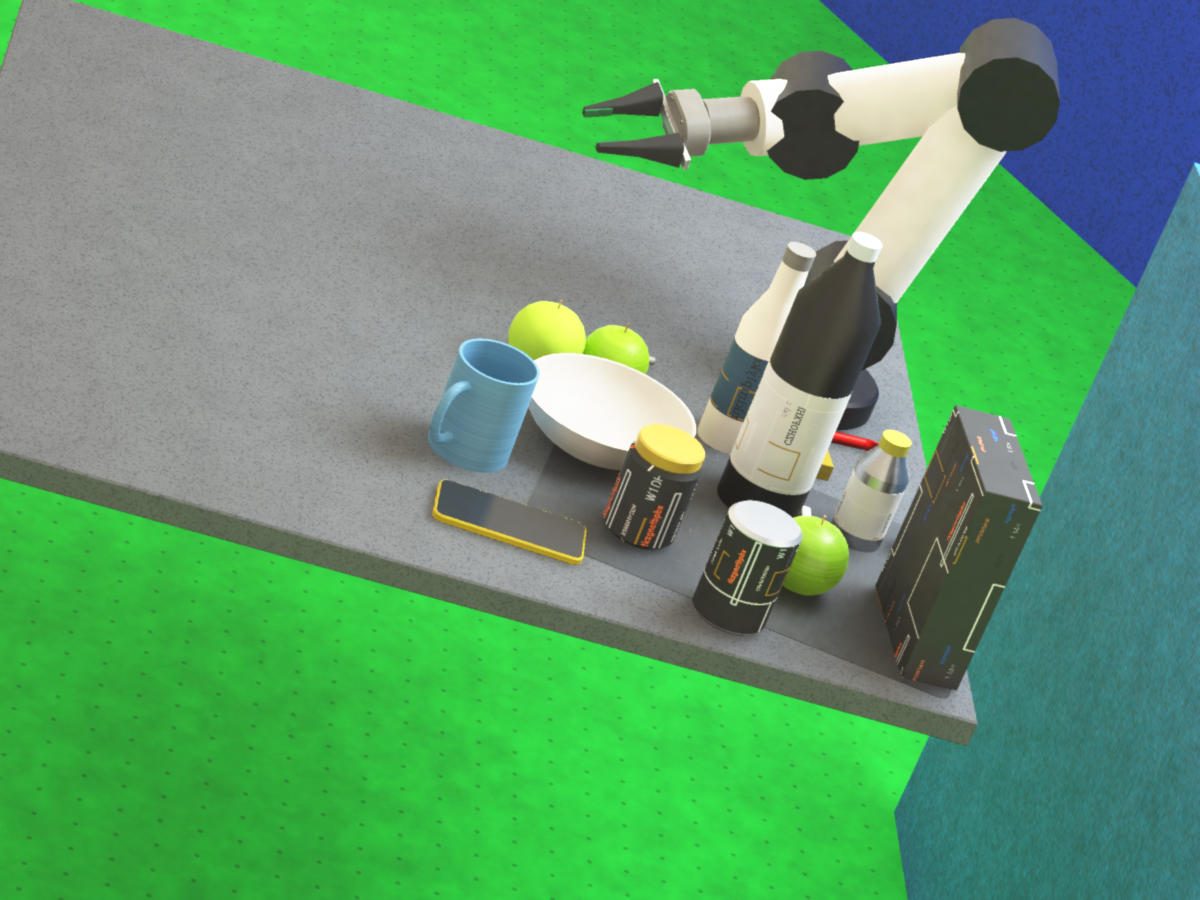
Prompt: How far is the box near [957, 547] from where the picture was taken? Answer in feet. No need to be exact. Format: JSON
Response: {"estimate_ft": 11}

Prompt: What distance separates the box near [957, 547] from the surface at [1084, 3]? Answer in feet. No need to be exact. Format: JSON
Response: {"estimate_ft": 11}

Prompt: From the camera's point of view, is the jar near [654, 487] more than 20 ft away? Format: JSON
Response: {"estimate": false}

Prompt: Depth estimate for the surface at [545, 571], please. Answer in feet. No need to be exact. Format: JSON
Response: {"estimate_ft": 11}

